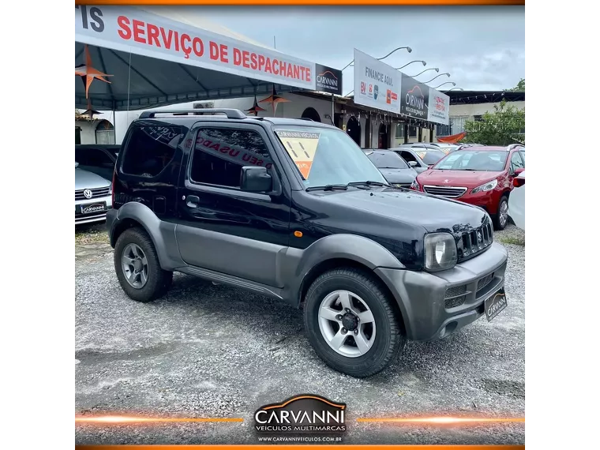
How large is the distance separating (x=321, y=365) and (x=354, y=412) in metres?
0.64

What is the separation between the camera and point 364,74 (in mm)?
2611

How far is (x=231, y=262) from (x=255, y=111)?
141 cm

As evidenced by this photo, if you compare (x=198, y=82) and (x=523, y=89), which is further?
(x=198, y=82)

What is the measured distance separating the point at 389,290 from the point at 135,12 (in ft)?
6.78

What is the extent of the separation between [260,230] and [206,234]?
1.73ft

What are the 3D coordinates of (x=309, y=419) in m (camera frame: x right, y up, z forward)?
(0.05, -0.97, 2.13)

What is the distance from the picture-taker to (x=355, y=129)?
3.64 meters

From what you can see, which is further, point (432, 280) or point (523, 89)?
point (432, 280)

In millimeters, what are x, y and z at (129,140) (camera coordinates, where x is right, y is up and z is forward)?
(-1590, 786, 3996)

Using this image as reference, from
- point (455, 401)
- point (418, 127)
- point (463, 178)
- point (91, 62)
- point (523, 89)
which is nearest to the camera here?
point (523, 89)

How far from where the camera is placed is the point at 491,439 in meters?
2.04

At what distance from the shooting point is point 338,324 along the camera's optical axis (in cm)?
274

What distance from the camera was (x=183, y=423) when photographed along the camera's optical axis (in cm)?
211

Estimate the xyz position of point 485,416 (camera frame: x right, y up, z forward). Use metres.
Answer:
(0.92, -0.95, 2.12)

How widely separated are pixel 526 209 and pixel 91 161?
372cm

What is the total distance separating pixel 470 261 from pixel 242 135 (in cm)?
187

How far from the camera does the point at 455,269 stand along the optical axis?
2.57 m

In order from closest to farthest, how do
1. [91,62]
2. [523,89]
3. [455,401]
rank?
1. [523,89]
2. [455,401]
3. [91,62]

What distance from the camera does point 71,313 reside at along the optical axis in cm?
200

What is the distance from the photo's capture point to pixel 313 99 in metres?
3.70

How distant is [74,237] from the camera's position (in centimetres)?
203

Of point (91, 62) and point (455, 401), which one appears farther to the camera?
point (91, 62)
